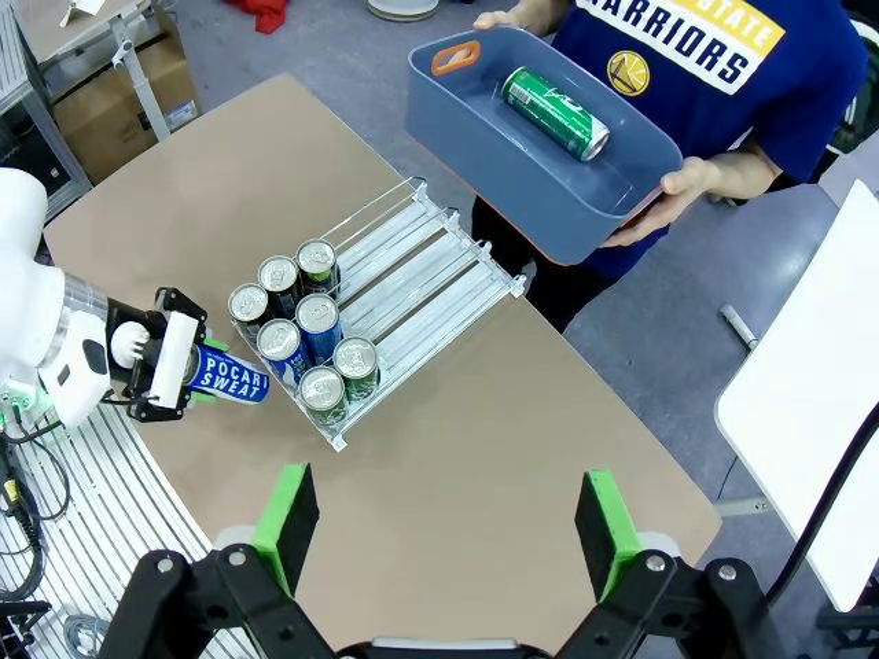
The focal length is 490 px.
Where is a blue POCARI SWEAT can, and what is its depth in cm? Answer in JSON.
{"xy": [217, 374], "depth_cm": 50.6}
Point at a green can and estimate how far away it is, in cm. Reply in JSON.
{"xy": [526, 92], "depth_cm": 51.9}
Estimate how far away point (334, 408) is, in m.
0.542
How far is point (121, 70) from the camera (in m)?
1.501
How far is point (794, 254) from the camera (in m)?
2.115
